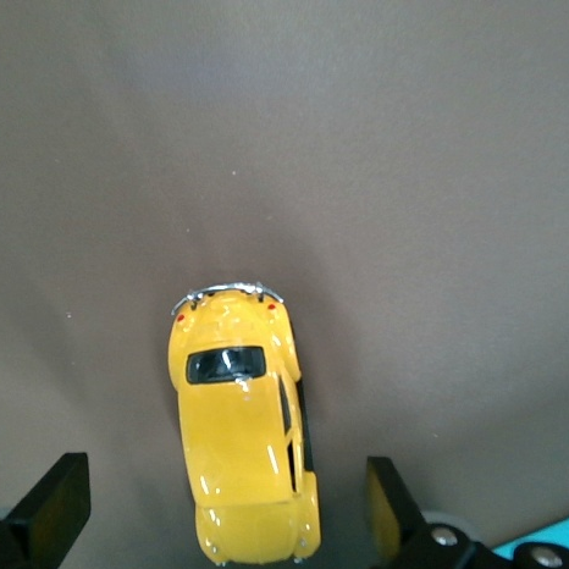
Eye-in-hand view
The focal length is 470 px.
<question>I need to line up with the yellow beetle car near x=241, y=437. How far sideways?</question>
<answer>right: 0.3 centimeters</answer>
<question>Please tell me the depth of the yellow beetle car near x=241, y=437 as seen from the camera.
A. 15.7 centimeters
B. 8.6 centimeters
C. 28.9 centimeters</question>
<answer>A.</answer>
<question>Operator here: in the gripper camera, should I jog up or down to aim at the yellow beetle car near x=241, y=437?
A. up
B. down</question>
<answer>A.</answer>
